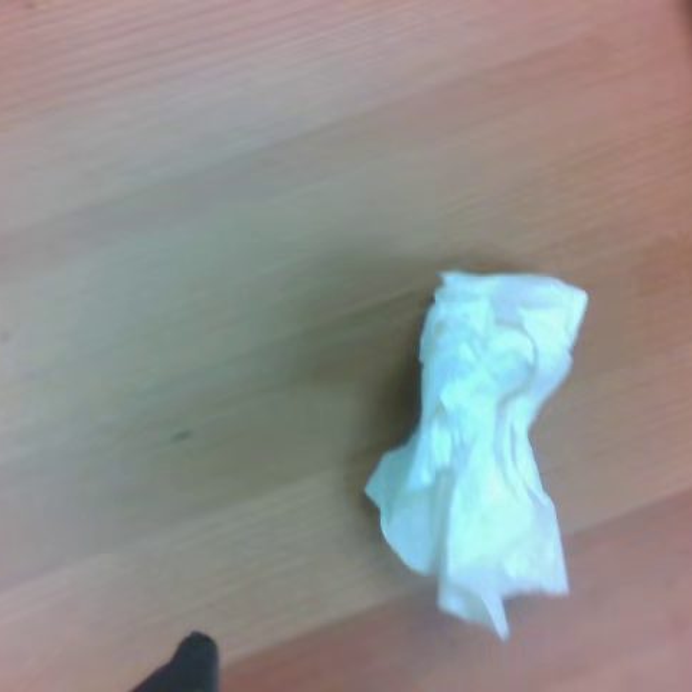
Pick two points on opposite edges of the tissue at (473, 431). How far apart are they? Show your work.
Actual size ≈ 8.9 cm
Opposite edges: (460, 617), (485, 275)
Size in pixels = sqrt((485 - 460)^2 + (617 - 275)^2) = 343 px
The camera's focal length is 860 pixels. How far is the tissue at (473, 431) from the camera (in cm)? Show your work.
Distance from the camera = focal length * actual size / size in pixels = 860 * 8.9 / 343 = 22.3 cm
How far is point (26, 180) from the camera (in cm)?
23.5
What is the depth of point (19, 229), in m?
0.235
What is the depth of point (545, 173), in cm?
25.2
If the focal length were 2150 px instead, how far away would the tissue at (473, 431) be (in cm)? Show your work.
Distance from the camera = focal length * actual size / size in pixels = 2150 * 8.9 / 343 = 55.8 cm
